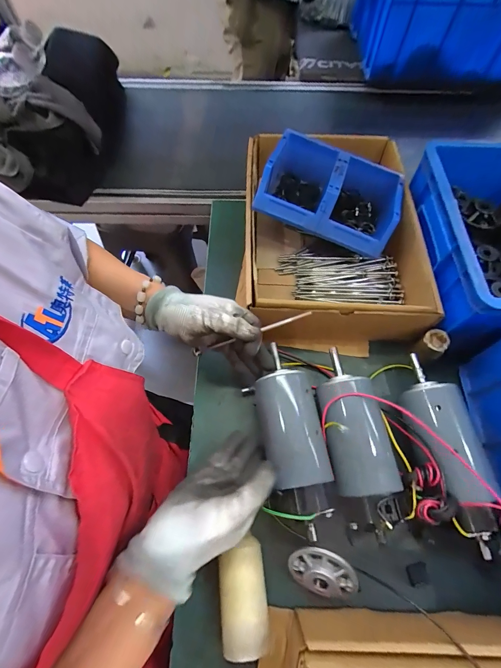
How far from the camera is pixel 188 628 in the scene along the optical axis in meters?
0.325

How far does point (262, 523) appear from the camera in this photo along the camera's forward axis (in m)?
0.386

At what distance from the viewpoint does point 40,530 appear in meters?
0.195

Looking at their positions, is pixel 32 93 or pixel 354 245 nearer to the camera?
pixel 354 245

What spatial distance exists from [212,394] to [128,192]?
0.479m

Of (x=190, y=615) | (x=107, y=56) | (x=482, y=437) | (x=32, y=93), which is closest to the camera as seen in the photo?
(x=190, y=615)

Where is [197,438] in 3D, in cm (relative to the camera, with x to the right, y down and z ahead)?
(-7.2, 14.1, 40.6)

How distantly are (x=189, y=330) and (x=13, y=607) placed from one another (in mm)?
249

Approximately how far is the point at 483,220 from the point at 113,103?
35.96 inches

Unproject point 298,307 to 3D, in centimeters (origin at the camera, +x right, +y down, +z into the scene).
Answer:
(6.3, -3.4, 39.5)

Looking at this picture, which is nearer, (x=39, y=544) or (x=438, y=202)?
(x=39, y=544)

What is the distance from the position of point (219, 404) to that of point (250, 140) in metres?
0.469

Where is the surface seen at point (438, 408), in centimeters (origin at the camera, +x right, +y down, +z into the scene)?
(22.8, 9.1, 36.7)

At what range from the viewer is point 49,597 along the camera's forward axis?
191 millimetres

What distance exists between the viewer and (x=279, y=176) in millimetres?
555

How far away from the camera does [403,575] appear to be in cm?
34.6

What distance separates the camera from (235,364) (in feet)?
1.382

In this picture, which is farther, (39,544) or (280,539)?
(280,539)

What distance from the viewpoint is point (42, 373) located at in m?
0.219

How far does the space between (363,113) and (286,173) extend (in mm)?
453

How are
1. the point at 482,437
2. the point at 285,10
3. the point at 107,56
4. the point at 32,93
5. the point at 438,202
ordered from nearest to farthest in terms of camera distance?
the point at 482,437 < the point at 438,202 < the point at 32,93 < the point at 107,56 < the point at 285,10

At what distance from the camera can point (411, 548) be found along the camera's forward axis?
36.2 centimetres

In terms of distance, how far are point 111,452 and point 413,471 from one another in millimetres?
318
